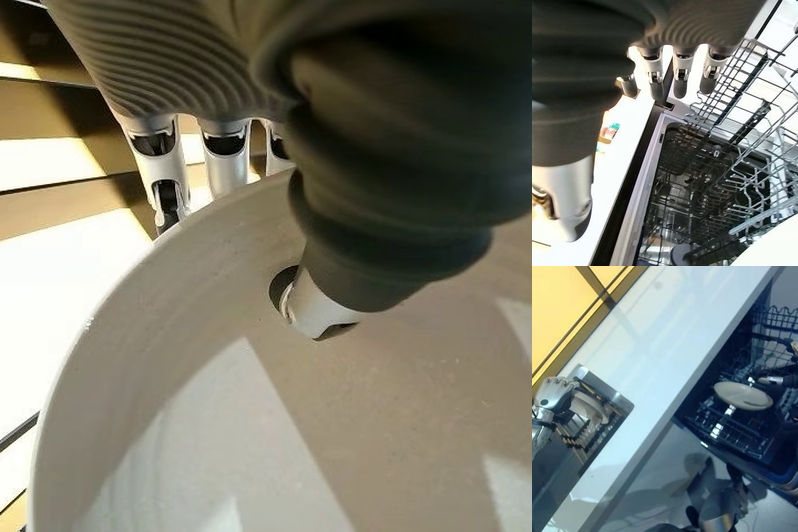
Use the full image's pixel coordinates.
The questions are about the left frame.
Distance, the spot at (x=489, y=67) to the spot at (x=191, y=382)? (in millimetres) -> Approximately 126 mm
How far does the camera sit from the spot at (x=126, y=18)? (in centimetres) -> Approximately 6.5 cm
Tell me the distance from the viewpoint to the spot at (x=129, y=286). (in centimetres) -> Approximately 10.7 cm
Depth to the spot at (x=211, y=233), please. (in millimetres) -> Approximately 108 mm
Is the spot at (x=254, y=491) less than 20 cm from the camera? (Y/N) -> Y
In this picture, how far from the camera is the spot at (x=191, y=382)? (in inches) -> Approximately 5.2 in
